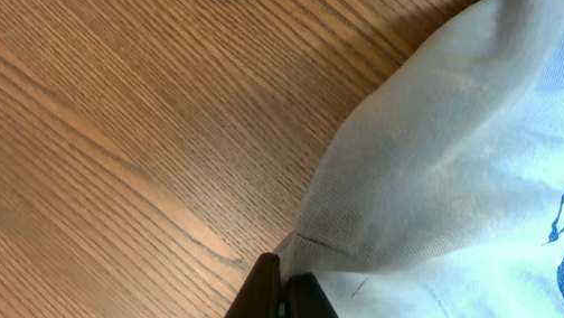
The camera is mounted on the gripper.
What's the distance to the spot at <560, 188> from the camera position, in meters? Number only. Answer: 0.179
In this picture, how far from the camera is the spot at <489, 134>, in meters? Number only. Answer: 0.162
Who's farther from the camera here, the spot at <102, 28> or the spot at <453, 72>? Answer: spot at <102, 28>
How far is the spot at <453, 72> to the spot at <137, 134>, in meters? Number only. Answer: 0.184
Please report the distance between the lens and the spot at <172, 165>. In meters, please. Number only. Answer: 0.230
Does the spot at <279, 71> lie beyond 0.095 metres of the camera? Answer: yes
